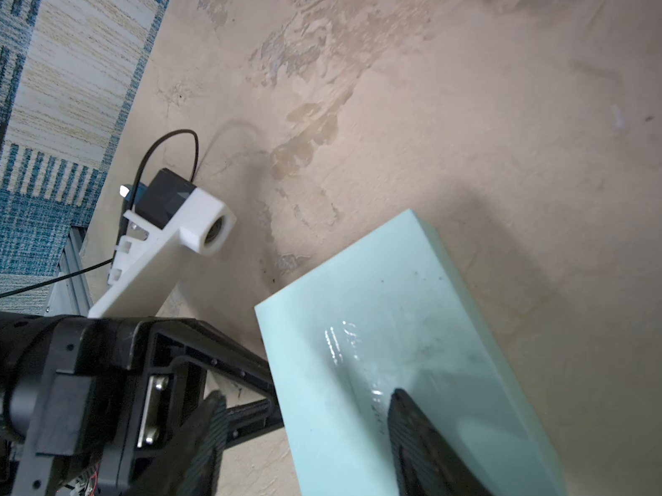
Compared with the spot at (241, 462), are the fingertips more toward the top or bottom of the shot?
top

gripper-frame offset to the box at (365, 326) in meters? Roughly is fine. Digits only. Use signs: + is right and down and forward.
(0.02, -0.01, 0.03)

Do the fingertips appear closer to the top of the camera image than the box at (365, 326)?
no

